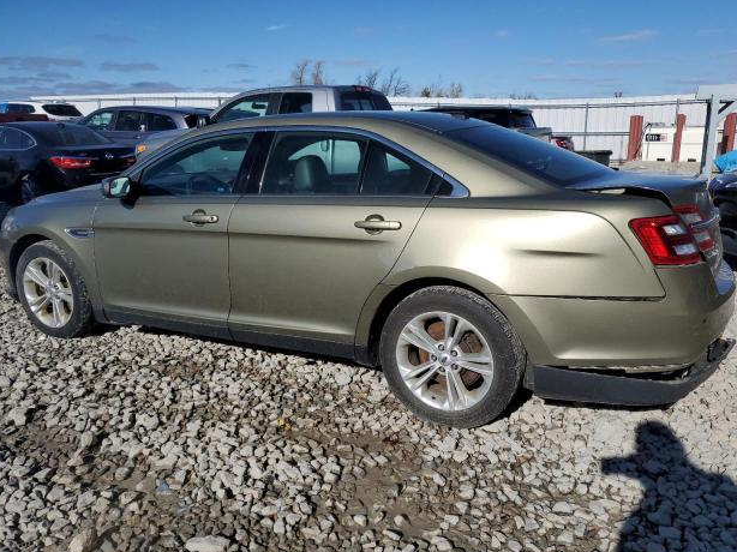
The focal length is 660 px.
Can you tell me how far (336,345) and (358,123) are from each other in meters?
1.29

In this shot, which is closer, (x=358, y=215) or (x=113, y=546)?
(x=113, y=546)

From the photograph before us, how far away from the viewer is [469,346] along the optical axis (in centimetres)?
345

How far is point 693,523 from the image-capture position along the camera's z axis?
2.70 meters

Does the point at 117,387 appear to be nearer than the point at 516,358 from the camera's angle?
No

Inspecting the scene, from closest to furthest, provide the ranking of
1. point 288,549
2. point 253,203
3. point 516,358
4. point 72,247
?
1. point 288,549
2. point 516,358
3. point 253,203
4. point 72,247

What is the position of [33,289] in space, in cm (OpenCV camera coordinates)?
(-260, 11, 511)

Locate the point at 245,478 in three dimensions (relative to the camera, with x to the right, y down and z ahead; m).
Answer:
(-0.58, 0.95, 3.10)

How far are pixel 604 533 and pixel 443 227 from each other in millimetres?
1575

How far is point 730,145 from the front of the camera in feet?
81.5

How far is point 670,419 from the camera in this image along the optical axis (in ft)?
11.8

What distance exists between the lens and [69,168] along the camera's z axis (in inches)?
421

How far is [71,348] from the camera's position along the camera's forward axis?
4.79m

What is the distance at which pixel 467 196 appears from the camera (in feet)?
11.1

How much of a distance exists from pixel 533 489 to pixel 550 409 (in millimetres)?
818

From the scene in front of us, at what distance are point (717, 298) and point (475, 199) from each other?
1261 millimetres

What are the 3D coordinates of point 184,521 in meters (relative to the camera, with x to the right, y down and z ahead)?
(-0.78, 1.04, 2.79)

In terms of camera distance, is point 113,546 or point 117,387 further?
point 117,387

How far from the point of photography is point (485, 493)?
296 cm

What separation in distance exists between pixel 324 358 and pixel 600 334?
6.65 ft

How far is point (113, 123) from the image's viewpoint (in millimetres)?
14103

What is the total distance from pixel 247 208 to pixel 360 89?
256 inches

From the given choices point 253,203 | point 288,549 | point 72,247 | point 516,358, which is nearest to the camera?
point 288,549
